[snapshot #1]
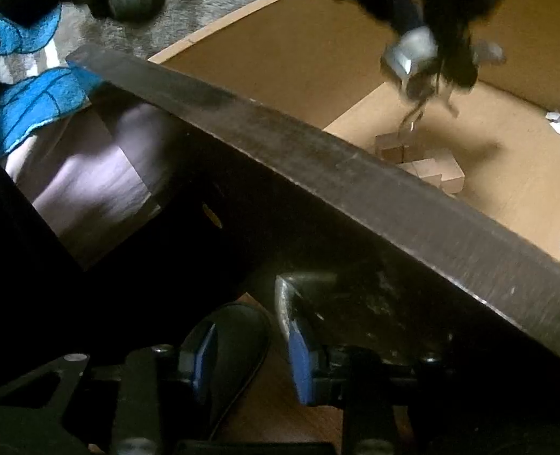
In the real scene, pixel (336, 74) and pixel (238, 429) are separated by 422 millimetres, point to point.
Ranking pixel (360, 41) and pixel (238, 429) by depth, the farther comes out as pixel (238, 429).
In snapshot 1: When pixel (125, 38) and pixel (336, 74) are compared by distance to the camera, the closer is pixel (125, 38).
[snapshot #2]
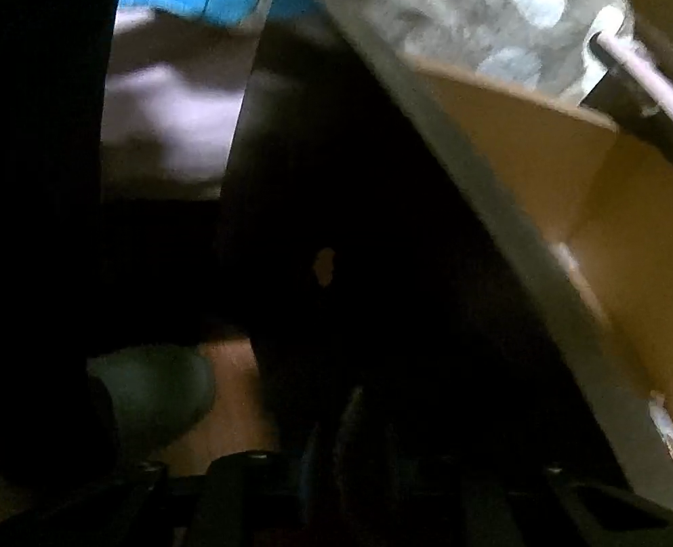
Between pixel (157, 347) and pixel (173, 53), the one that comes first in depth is pixel (173, 53).
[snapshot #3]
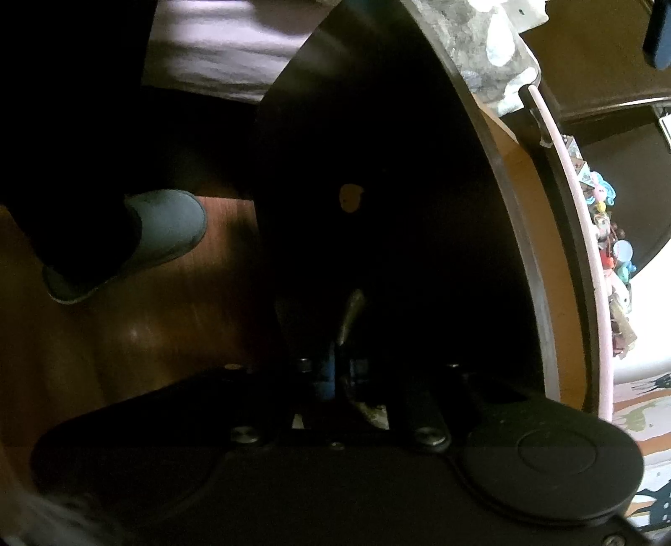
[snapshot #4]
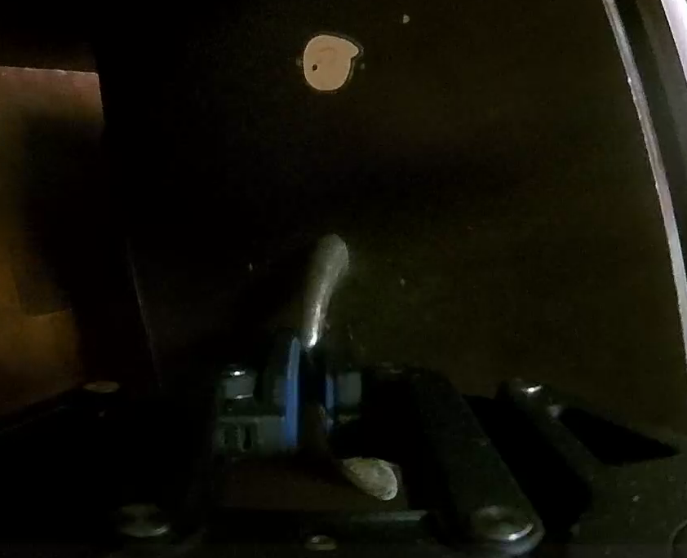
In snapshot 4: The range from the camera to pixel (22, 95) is 422 millimetres.
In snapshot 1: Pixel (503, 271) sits 66 millimetres from the camera.
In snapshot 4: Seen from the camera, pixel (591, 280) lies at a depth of 121 millimetres.
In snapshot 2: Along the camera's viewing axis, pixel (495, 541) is 61 millimetres out.
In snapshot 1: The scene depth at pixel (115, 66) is 166 millimetres.
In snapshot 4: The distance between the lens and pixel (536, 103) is 120 millimetres.
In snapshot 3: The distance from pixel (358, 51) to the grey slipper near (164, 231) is 323 millimetres.
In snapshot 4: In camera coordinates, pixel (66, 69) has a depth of 455 millimetres.
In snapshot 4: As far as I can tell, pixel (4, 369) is 385 millimetres from the camera.
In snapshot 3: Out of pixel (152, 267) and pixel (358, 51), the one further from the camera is pixel (152, 267).
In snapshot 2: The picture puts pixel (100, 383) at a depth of 366 millimetres.
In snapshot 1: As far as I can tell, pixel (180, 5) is 317 millimetres from the camera.
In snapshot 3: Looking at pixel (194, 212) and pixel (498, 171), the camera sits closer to pixel (498, 171).
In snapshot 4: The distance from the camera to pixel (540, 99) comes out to 119 millimetres.
